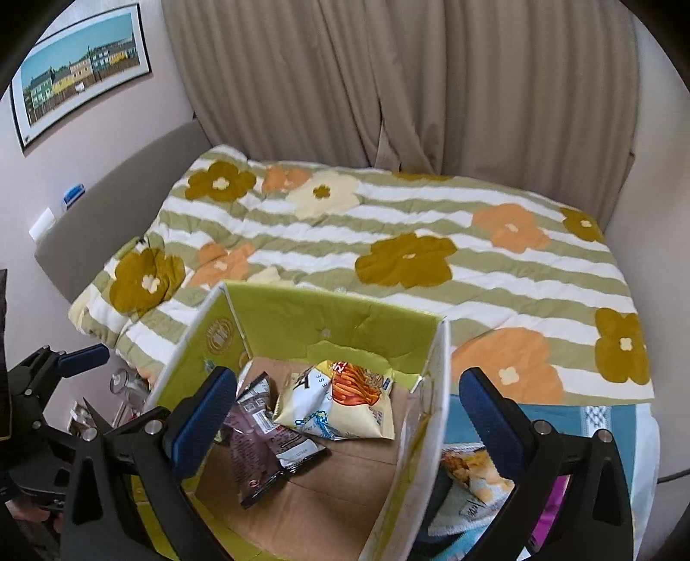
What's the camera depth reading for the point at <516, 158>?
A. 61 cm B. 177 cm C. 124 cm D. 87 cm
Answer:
D
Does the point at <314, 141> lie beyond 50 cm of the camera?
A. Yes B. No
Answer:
A
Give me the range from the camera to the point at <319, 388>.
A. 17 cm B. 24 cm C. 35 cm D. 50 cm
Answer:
B
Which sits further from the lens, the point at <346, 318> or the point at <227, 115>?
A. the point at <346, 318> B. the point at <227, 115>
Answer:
B
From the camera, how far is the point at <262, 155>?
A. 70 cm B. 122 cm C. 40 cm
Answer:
B
